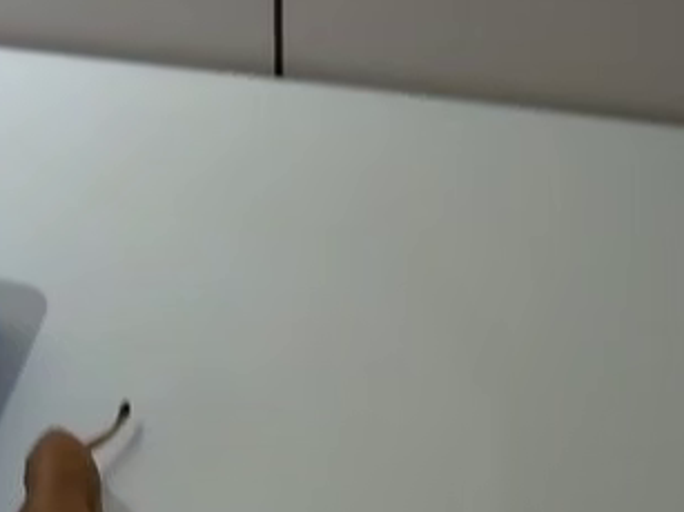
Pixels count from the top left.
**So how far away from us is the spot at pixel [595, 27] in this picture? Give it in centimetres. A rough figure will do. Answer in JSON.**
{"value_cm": 45}

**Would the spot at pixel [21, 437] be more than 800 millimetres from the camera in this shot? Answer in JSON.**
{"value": false}

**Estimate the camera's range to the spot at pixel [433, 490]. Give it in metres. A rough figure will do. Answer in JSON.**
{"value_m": 0.31}

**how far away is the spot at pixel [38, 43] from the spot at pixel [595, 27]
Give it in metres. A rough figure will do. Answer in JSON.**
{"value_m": 0.30}

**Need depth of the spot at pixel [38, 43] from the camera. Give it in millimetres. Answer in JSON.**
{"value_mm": 496}

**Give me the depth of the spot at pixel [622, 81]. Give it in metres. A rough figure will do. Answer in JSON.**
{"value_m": 0.46}

